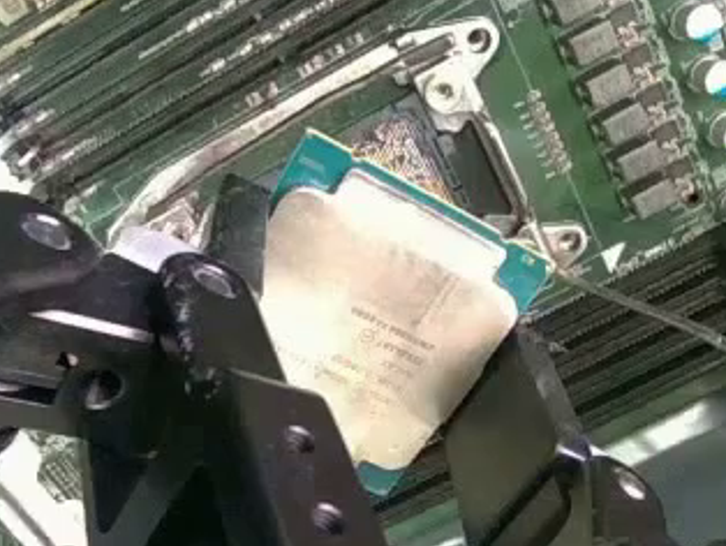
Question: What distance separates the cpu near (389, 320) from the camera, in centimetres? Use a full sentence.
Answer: In this image, the depth of the cpu near (389, 320) is roughly 14.4 centimetres.

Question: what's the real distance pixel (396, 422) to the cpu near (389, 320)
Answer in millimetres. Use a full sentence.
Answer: Measured point to point, pixel (396, 422) and the cpu near (389, 320) are 19 millimetres apart.

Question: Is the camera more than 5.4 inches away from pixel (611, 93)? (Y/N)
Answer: Y

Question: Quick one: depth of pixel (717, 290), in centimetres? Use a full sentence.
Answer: Relative to the camera, pixel (717, 290) sits at a depth of 24.3 centimetres.

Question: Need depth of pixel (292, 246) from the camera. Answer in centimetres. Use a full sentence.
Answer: The z-distance from the camera to pixel (292, 246) is 13.8 centimetres.

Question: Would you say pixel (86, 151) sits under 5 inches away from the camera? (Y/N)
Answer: N

